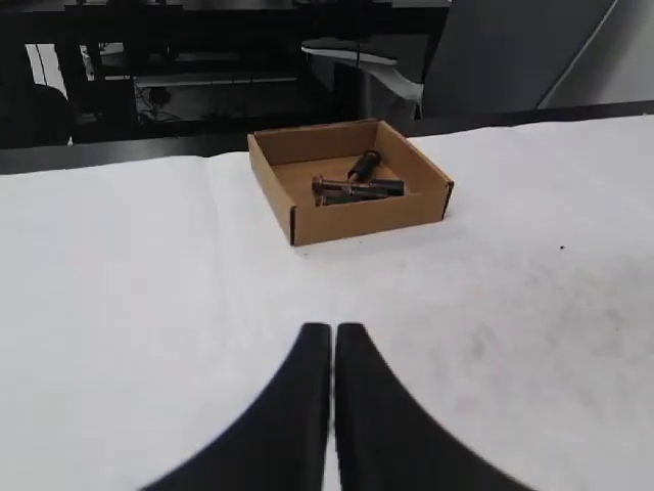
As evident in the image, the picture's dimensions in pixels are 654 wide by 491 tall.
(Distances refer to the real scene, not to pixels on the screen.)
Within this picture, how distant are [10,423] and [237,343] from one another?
0.423 feet

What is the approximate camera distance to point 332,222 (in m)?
0.42

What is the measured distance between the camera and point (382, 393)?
0.08 metres

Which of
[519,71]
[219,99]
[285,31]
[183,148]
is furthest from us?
[219,99]

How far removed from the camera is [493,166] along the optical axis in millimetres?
565

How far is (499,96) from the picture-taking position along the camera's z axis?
1.04 m

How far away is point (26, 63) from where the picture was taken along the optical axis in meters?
1.18

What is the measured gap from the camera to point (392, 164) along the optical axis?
0.54 metres

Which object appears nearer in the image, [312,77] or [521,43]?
[521,43]

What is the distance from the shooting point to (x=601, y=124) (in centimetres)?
68.6

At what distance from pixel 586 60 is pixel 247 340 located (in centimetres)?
97.5

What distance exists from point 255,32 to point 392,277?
1058mm

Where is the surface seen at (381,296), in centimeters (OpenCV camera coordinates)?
(4.0, 5.4, 37.4)

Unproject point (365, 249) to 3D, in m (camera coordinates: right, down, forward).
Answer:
(0.031, 0.021, 0.423)

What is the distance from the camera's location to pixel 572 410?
29.6 centimetres

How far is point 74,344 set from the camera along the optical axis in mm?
324

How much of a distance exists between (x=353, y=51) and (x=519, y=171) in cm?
82.0

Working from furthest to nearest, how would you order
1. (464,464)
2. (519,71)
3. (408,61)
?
(408,61) > (519,71) > (464,464)

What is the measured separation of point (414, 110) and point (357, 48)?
0.41 meters

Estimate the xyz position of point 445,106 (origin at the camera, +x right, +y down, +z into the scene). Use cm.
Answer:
(28.3, -28.2, 122.4)

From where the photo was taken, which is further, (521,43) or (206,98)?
(206,98)

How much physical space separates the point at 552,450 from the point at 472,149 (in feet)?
1.28

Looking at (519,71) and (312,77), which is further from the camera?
(312,77)
